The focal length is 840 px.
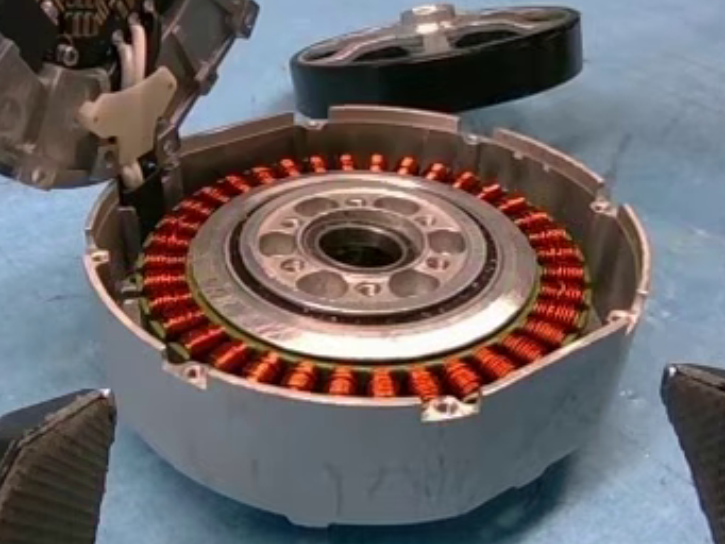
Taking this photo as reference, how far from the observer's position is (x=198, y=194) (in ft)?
0.548

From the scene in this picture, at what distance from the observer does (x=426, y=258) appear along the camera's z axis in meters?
0.148

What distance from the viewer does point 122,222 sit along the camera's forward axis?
15.5 centimetres

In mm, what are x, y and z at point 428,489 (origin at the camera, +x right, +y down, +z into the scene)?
(9, 31, 117)

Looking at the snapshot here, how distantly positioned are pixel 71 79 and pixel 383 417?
0.254 feet

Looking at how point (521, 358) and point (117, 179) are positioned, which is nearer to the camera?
point (521, 358)

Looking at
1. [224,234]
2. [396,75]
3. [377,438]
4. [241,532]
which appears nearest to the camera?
[377,438]

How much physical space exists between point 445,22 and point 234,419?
16.3 cm

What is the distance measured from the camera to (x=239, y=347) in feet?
0.423

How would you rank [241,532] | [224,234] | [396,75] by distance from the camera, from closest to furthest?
[241,532] < [224,234] < [396,75]

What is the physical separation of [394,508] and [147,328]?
0.050 meters

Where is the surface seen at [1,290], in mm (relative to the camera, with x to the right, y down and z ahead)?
(-79, 4, 179)

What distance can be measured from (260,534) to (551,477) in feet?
0.170

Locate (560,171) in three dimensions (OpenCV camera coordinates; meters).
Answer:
(0.039, -0.020, 0.168)

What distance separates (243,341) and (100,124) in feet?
0.155

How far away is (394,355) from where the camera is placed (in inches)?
5.06

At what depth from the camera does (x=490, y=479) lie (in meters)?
0.122

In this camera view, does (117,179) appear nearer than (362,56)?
Yes

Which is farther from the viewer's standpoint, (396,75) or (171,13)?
(396,75)

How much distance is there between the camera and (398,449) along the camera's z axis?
11.2cm

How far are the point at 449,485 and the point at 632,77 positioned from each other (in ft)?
0.720

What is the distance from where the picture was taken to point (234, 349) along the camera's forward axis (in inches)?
5.05

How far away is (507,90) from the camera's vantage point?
213mm
